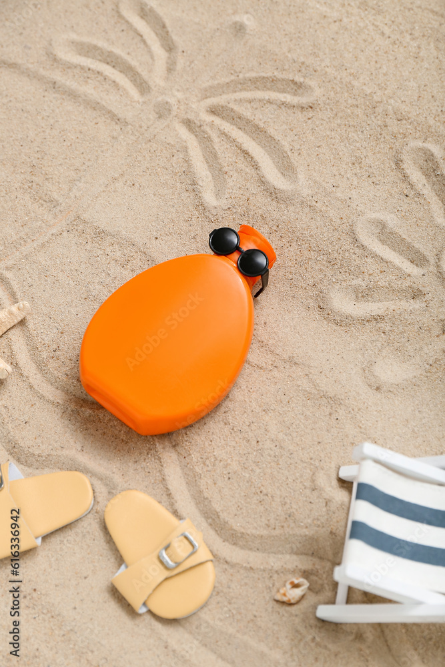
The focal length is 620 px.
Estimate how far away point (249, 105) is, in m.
0.535
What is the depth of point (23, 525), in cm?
43.6
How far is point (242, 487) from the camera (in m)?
0.457
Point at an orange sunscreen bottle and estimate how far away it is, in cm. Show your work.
Position in the image: (176, 335)
Opposite edges: (110, 411), (262, 237)
Apparent span = sqrt((262 - 110)^2 + (411 - 237)^2) = 231 px
Actual span ≈ 16.4 cm
Depth = focal length * actual span / apparent span = 620 * 16.4 / 231 = 44.0 cm
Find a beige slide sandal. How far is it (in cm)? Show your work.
Position in the image: (158, 557)
Opposite edges: (119, 494), (193, 613)
Apparent span = sqrt((193 - 119)^2 + (613 - 494)^2) = 140 px
Actual span ≈ 9.7 cm
Depth = focal length * actual span / apparent span = 620 * 9.7 / 140 = 43.0 cm
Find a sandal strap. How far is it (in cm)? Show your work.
Position in the image: (162, 564)
Opposite edges: (122, 593), (201, 535)
Apparent span = sqrt((201 - 122)^2 + (593 - 535)^2) = 98 px
Actual span ≈ 6.8 cm
Depth = focal length * actual span / apparent span = 620 * 6.8 / 98 = 43.0 cm
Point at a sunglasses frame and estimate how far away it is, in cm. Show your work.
Position in the image: (243, 253)
Opposite edges: (214, 229), (268, 283)
Apparent span = sqrt((268 - 214)^2 + (283 - 229)^2) = 76 px
Actual span ≈ 5.7 cm
Depth = focal length * actual span / apparent span = 620 * 5.7 / 76 = 46.5 cm
